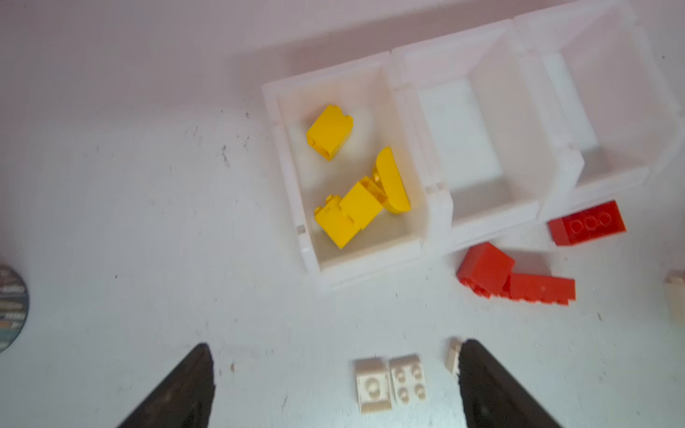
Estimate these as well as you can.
Q: Let me know the depth of pixel (290,310). Tell me briefly.
A: Pixel (290,310) appears at a camera distance of 32.8 cm.
Q: Let me know the depth of pixel (638,69). Tell me briefly.
A: Pixel (638,69) appears at a camera distance of 30.3 cm.
Q: Let me know the depth of pixel (225,293). Tell me briefly.
A: Pixel (225,293) appears at a camera distance of 32.6 cm.
Q: Let me know the depth of pixel (635,121). Tell me briefly.
A: Pixel (635,121) appears at a camera distance of 32.2 cm.
Q: Let me know the depth of pixel (446,309). Tell me briefly.
A: Pixel (446,309) appears at a camera distance of 33.9 cm.
